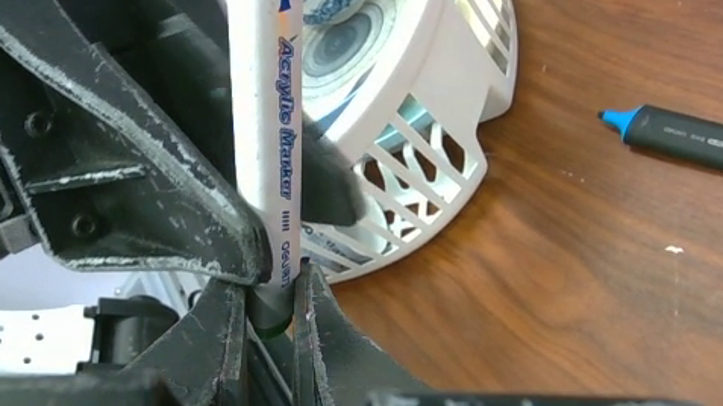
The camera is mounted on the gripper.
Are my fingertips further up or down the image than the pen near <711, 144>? down
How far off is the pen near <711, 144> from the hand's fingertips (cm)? 30.4 cm
